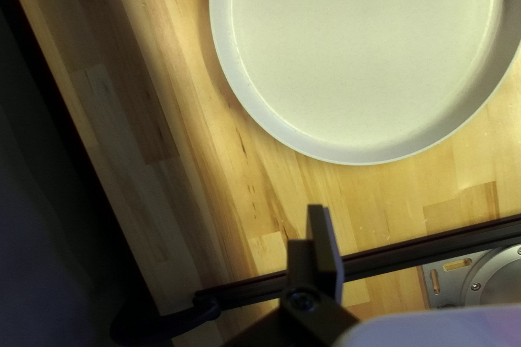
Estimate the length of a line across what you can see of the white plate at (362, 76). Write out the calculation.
Physical size ~ 22.5 cm
Edges: (229, 82), (499, 82)
Apparent size = 499 - 229 = 270 px
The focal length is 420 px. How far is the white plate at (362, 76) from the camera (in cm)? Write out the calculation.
Depth = focal length * physical size / apparent size = 420 * 22.5 / 270 = 35.0 cm
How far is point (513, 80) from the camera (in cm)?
36.2
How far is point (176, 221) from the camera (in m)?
0.420
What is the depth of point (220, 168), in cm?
39.9
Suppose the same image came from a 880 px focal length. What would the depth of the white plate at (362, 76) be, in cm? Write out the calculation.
Depth = focal length * physical size / apparent size = 880 * 22.5 / 270 = 73.3 cm
